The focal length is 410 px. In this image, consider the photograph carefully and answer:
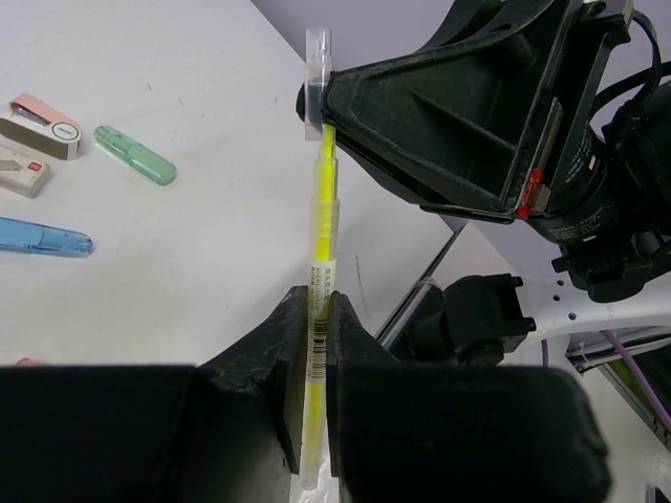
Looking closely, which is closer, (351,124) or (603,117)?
(351,124)

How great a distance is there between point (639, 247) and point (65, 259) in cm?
42.6

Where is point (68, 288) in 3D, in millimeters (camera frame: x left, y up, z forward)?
(223, -28, 341)

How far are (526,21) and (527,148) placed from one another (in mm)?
47

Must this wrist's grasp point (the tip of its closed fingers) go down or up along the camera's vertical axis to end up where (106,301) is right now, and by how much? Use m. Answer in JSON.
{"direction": "down", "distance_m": 0.023}

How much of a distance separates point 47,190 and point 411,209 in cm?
47.7

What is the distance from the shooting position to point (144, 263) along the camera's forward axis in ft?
1.264

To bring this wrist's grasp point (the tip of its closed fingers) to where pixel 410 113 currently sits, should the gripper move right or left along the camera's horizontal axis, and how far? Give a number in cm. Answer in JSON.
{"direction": "right", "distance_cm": 3.2}

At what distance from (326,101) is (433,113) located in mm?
44

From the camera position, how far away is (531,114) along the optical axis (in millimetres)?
155

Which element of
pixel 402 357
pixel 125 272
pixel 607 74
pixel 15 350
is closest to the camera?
pixel 15 350

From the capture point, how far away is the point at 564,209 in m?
0.215

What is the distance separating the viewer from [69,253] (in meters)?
0.348

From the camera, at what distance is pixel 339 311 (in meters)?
0.118

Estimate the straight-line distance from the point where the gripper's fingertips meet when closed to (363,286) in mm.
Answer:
376

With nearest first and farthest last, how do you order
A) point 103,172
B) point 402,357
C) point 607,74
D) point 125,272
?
1. point 125,272
2. point 103,172
3. point 402,357
4. point 607,74

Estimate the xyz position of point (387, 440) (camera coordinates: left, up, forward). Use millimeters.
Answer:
(-4, -14, 31)

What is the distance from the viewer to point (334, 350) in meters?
0.090

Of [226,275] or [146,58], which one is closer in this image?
[226,275]

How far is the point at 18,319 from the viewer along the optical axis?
1.023ft

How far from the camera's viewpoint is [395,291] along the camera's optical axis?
550mm

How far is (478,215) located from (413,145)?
55 mm

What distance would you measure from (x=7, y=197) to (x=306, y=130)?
1.128ft

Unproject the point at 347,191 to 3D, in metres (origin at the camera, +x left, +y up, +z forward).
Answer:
(-0.017, 0.091, 0.590)

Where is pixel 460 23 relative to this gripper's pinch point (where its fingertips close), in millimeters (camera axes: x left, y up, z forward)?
(-61, 119, 31)

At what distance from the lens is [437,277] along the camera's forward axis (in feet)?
1.967
